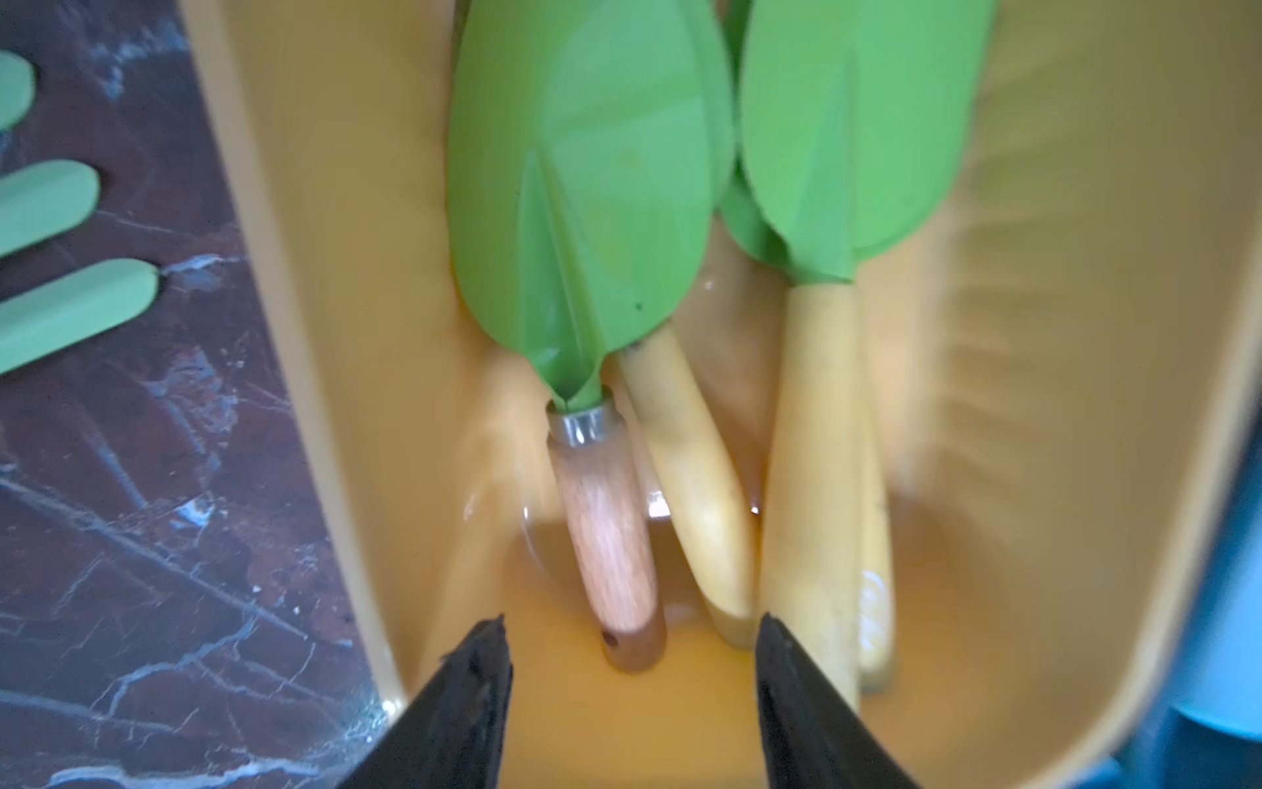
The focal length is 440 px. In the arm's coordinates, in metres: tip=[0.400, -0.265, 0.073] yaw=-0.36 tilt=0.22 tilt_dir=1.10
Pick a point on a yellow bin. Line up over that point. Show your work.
Yellow bin: at (1067, 308)
Spot straight below the gripper: (626, 557)
Offset right in the picture ≈ 0.104 m
Offset up in the picture ≈ 0.065 m
Picture right, in the arm's axes = (cos(yaw), sin(yaw)) = (cos(-0.36), sin(-0.36)) = (0.936, -0.352)
Picture up, in the arm's axes = (-sin(yaw), cos(yaw)) = (0.352, 0.936)
Move = offset right × picture right + offset up × picture up = 0.104 × (0.936, -0.352) + 0.065 × (0.352, 0.936) = (0.120, 0.024) m
Target = tip + move = (0.400, -0.265) + (0.120, 0.024) = (0.520, -0.241) m
Distance to move = √(0.120² + 0.024²) = 0.122 m
Lined up to begin with (within 0.02 m)? 0.122 ≥ 0.02, so no
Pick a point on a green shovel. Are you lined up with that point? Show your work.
Green shovel: at (861, 75)
Spot straight below the gripper: (626, 557)
Offset right in the picture ≈ 0.058 m
Offset up in the picture ≈ 0.116 m
Picture right, in the arm's axes = (cos(yaw), sin(yaw)) = (cos(-0.36), sin(-0.36)) = (0.936, -0.352)
Picture up, in the arm's axes = (-sin(yaw), cos(yaw)) = (0.352, 0.936)
Move = offset right × picture right + offset up × picture up = 0.058 × (0.936, -0.352) + 0.116 × (0.352, 0.936) = (0.095, 0.088) m
Target = tip + move = (0.400, -0.265) + (0.095, 0.088) = (0.495, -0.177) m
Distance to move = √(0.095² + 0.088²) = 0.129 m
Lined up (within 0.02 m)? 0.129 ≥ 0.02, so no
